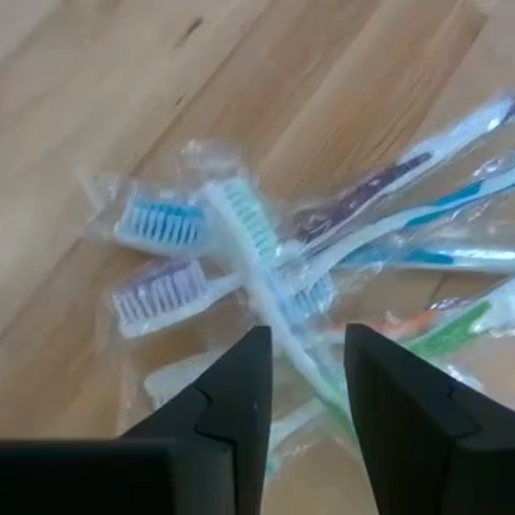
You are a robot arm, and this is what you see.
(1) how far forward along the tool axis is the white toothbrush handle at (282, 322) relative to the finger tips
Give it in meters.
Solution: 0.044 m
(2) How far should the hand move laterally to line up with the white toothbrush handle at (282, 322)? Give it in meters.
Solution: left: 0.006 m
